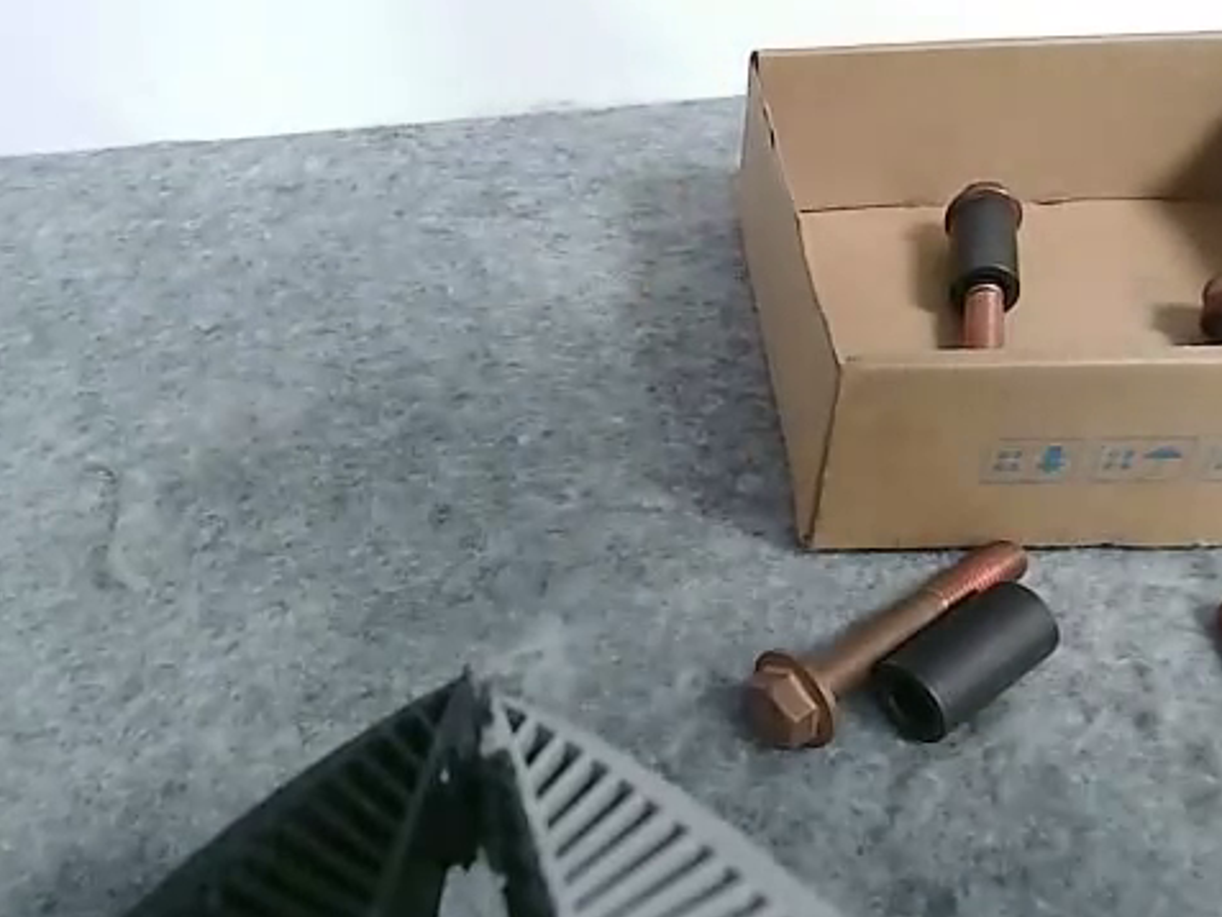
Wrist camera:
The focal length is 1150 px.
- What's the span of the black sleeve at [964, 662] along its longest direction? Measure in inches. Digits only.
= 1.5
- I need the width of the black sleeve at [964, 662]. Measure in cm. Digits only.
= 1.7
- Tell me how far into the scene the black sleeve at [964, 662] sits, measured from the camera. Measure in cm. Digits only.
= 21.7
